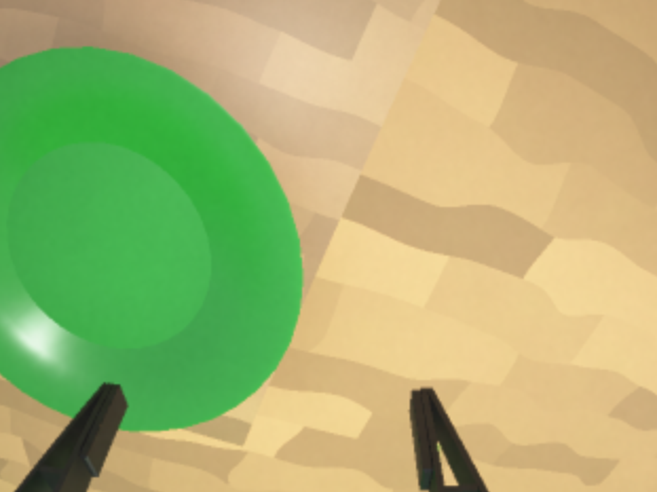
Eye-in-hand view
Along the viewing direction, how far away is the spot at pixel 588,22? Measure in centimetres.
14.7cm.

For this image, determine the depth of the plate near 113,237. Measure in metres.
0.176m.

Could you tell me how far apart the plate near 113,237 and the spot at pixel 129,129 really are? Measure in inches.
1.7in.

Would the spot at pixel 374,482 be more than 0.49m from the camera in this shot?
No.

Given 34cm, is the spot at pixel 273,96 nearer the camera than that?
Yes.

